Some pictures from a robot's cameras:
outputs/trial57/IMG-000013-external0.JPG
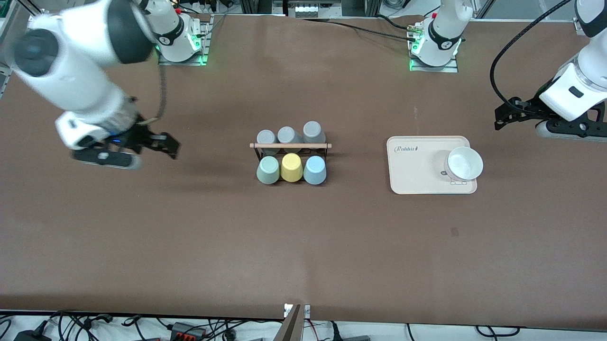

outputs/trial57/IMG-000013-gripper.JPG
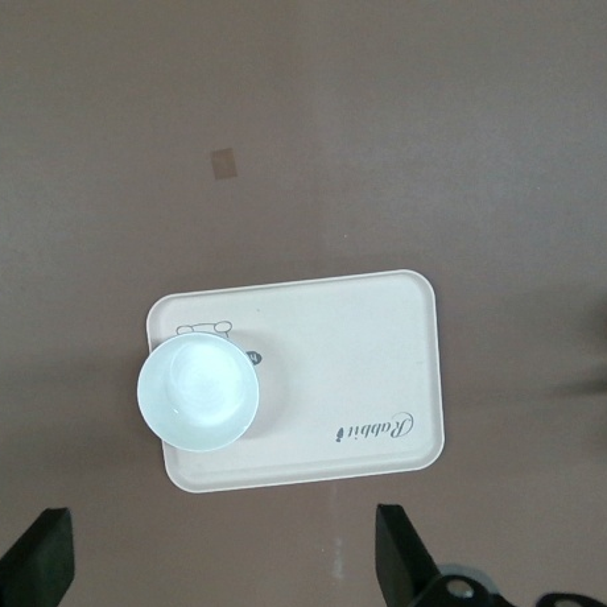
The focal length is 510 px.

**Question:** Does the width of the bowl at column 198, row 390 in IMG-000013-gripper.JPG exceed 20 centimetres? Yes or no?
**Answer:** No

